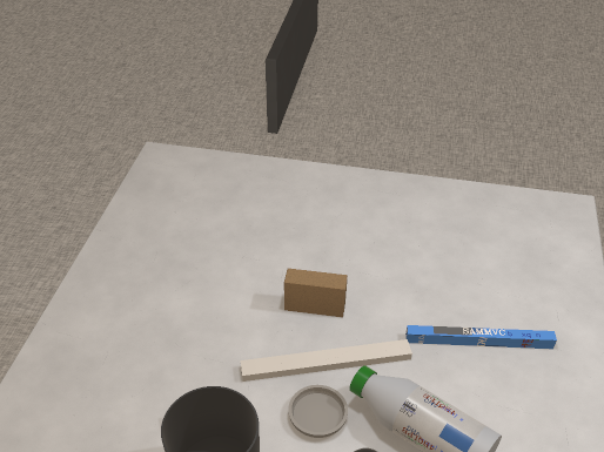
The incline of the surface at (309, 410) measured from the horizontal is 0°.
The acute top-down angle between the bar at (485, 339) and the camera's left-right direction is 3°.
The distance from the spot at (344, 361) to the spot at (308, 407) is 6.6 centimeters.
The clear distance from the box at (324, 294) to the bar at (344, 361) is 4.9 centimeters.
